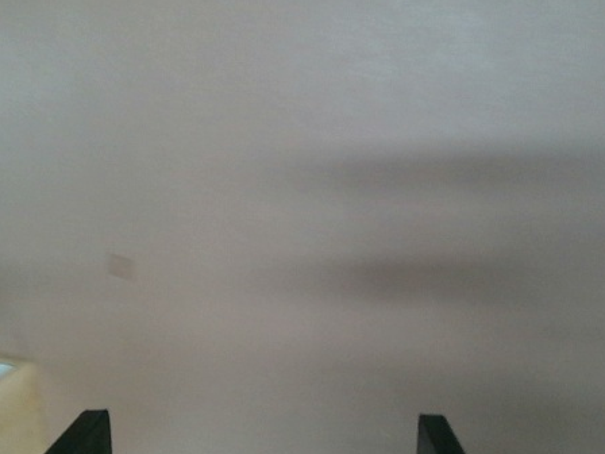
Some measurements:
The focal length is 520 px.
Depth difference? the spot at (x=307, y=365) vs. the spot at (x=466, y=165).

7.9 centimetres

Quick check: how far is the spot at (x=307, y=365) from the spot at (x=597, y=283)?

25.7 centimetres

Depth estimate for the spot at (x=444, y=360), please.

45.3 centimetres

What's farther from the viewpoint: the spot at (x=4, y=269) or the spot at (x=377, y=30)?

the spot at (x=4, y=269)

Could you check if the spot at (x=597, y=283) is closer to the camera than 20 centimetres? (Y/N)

N

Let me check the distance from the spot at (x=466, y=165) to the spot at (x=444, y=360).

17.0 centimetres

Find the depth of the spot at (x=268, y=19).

42.5 centimetres

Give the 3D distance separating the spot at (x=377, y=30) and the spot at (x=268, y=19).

9.0 centimetres

